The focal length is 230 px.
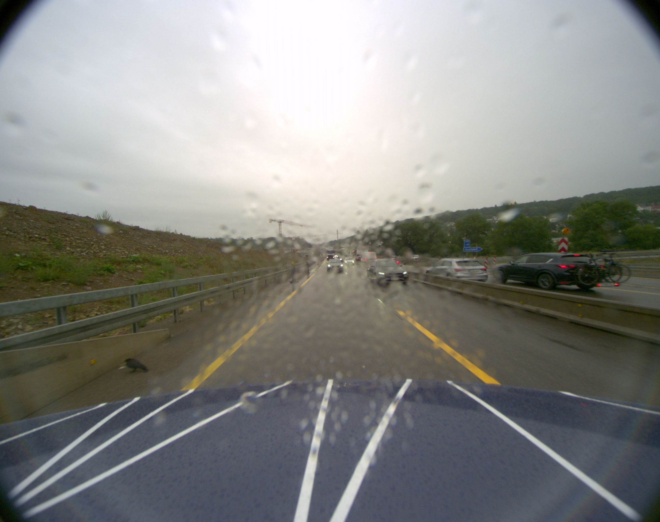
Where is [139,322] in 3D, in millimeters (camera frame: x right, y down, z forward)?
(-3960, 1218, 4787)

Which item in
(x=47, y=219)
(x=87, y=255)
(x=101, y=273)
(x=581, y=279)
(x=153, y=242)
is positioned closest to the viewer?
(x=581, y=279)

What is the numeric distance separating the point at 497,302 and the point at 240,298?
34.4ft

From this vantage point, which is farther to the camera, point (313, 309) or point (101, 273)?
point (101, 273)

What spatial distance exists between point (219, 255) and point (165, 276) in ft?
43.1

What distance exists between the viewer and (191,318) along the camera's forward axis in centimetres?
742

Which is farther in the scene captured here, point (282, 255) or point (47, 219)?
point (282, 255)

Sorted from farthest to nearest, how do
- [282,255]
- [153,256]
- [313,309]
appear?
[282,255]
[153,256]
[313,309]

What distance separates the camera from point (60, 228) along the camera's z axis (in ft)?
37.1

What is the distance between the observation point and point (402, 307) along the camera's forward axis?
774 cm

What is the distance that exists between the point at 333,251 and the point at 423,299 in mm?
68217

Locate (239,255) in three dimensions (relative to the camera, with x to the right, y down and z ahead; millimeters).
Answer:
(-12264, -1142, 30870)

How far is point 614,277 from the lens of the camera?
27.4ft

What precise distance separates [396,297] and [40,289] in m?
11.4

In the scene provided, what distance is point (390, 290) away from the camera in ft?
38.0

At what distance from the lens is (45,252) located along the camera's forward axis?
368 inches

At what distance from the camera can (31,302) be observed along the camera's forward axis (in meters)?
6.65

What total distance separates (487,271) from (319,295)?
7.75 m

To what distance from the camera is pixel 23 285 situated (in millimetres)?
7169

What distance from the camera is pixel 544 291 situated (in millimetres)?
10296

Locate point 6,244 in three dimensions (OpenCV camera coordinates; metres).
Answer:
(-11.88, -0.69, 8.47)

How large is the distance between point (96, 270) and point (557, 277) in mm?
19472

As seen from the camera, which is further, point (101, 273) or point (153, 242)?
point (153, 242)
